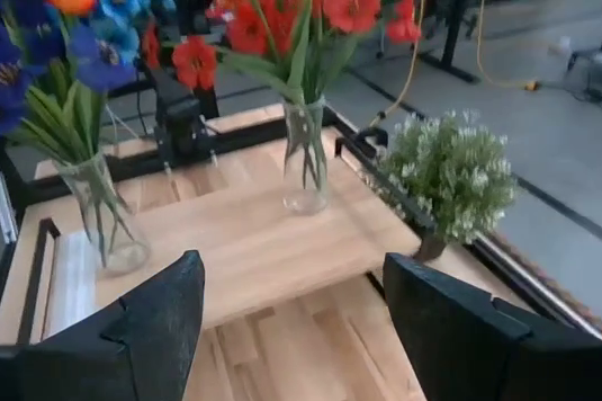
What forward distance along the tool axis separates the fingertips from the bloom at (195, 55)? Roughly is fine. About 19 cm along the axis.
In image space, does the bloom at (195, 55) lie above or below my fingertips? The bloom at (195, 55) appears above the fingertips in the image.
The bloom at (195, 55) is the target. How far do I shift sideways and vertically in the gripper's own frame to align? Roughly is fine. You'd move 6 cm left and 6 cm up.
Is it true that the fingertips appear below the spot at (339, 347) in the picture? No.
